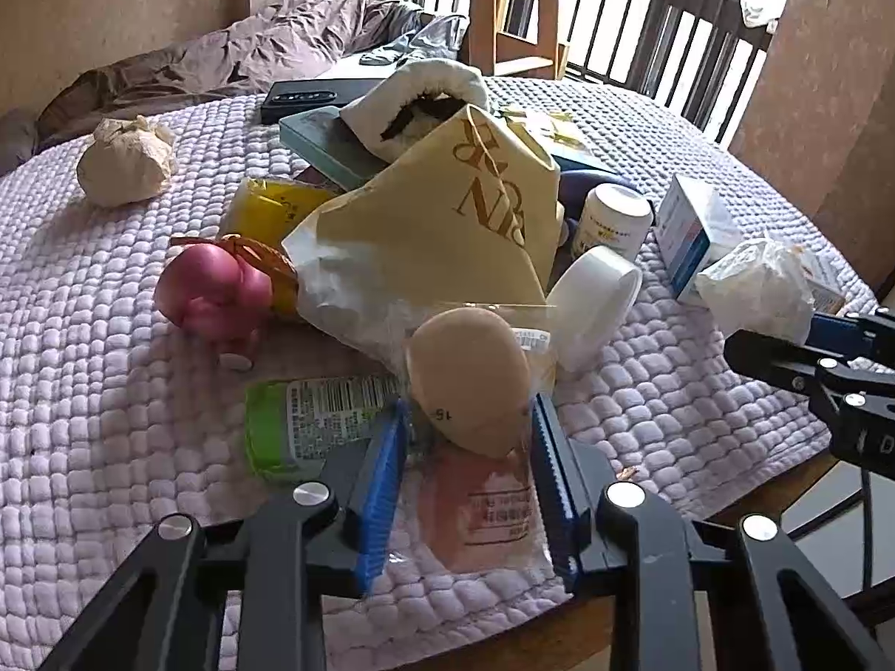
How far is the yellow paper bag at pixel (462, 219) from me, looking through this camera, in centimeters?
14.5cm or so.
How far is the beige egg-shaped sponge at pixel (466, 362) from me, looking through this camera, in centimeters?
10.6cm or so.
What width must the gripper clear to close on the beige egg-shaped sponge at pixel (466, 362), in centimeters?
Somewhere near 2.8cm.
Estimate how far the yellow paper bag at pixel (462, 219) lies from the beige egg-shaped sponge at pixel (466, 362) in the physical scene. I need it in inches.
The distance is about 2.2in.
